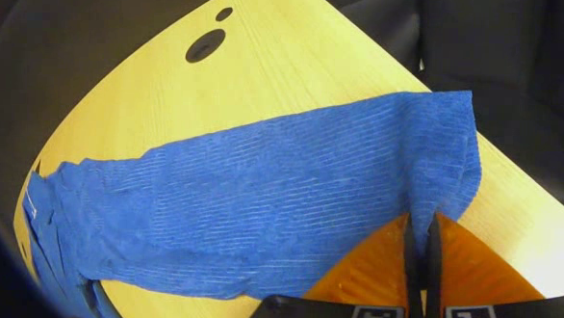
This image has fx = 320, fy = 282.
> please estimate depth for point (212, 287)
7.0 inches
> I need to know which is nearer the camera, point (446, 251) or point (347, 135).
Point (446, 251)
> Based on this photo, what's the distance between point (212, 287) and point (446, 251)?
5.6 inches
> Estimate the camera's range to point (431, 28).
21.6 inches
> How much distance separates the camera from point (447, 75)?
24.8 inches
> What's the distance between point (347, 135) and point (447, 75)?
23.6 inches
